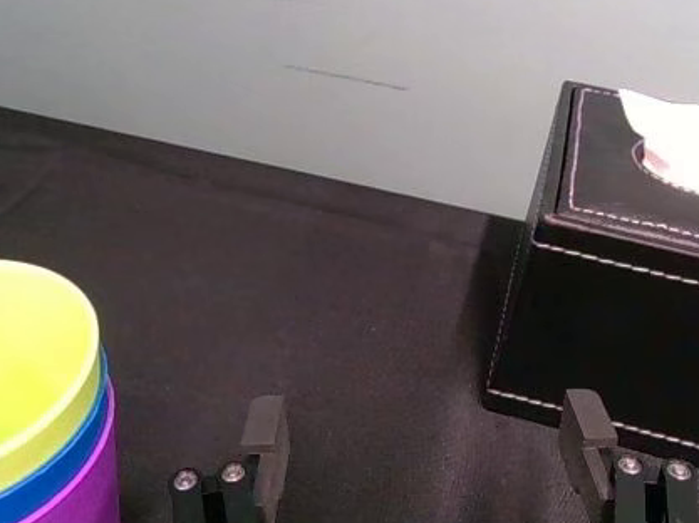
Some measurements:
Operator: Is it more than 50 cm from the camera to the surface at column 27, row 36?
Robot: yes
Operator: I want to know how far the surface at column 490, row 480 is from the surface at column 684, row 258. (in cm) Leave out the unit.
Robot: 10.6
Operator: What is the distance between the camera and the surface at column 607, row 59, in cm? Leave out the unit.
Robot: 55.3
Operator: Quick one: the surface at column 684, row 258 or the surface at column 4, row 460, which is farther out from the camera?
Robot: surface at column 684, row 258
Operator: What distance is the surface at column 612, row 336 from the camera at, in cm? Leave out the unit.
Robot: 22.6
